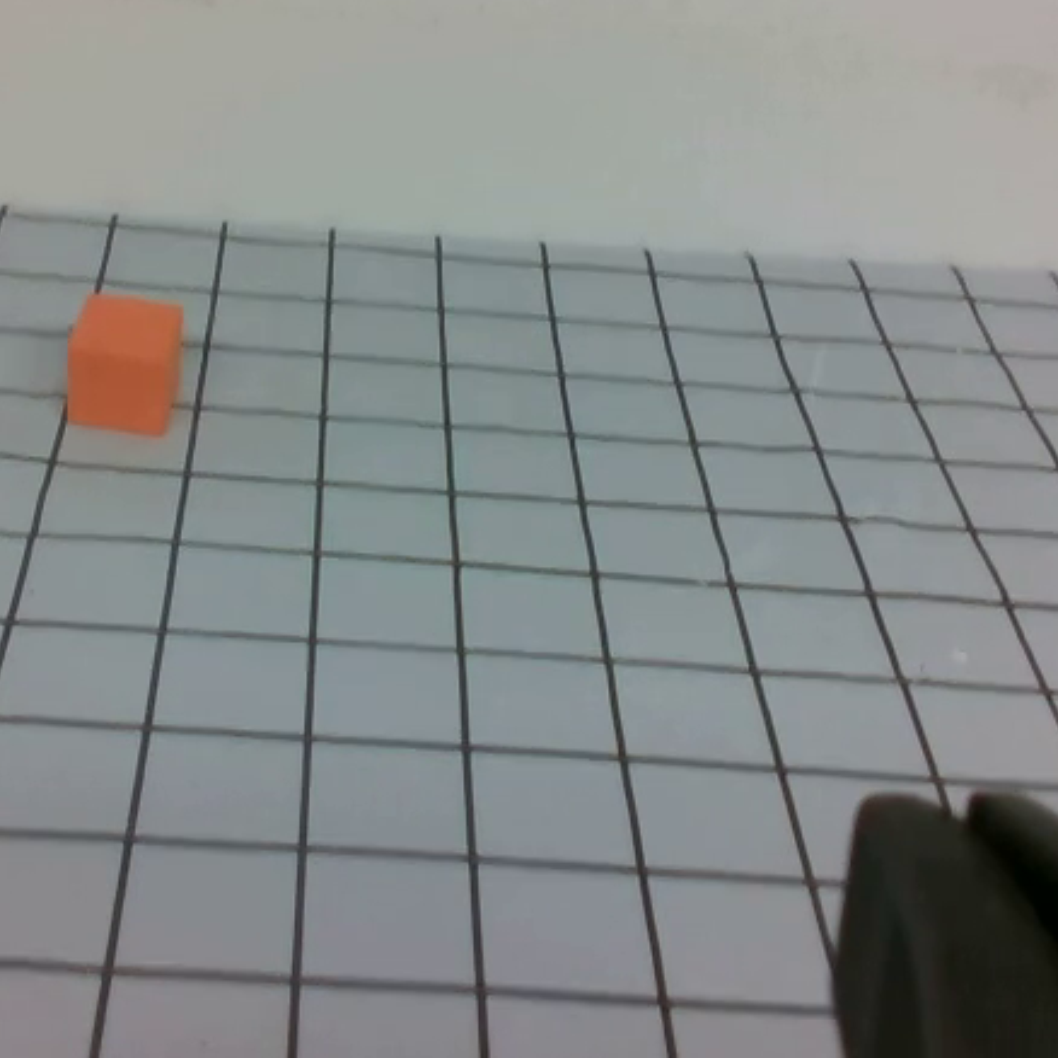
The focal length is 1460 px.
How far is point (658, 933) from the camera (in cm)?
40.0
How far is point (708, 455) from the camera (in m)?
0.561
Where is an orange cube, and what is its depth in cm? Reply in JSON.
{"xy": [126, 339], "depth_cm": 52.1}
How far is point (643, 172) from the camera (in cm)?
64.9
